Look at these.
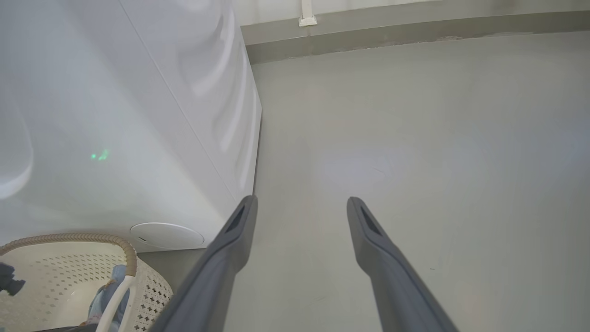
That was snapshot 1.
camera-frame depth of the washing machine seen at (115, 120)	17.7 cm.
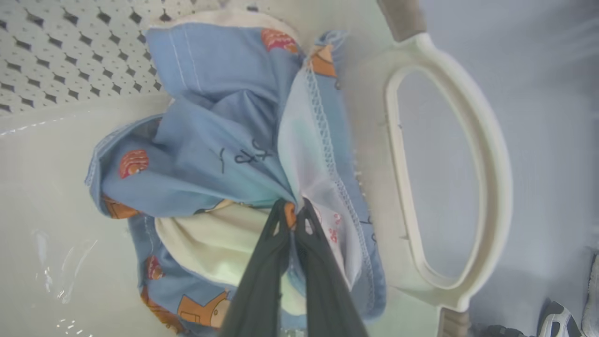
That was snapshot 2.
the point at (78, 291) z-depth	17.5 cm.
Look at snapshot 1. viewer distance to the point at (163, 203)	26.9 cm.
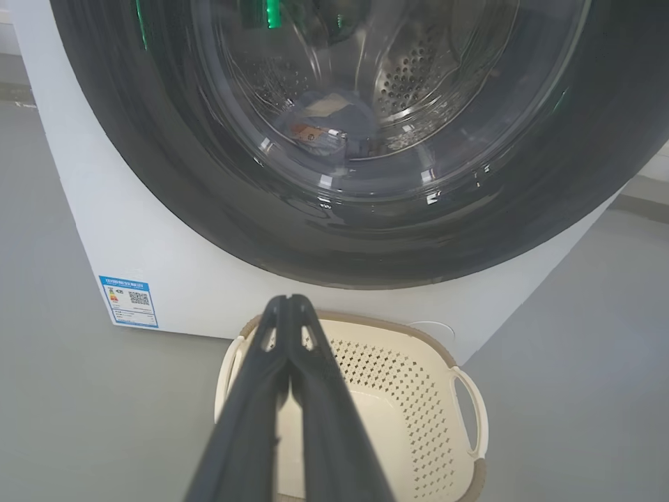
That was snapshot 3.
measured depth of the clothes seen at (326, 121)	40.3 cm.
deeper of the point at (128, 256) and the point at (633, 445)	The point at (633, 445).
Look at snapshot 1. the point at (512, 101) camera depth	53.1 cm.
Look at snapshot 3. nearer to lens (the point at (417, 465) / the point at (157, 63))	The point at (157, 63).
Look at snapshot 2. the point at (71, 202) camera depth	17.6 cm.
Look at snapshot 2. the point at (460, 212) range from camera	32.2 cm.
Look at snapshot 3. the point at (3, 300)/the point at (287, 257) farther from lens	The point at (3, 300).
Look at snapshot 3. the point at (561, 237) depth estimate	40.6 cm.
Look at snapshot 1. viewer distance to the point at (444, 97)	58.0 cm.
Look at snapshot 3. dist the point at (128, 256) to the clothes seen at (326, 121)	29.0 cm.
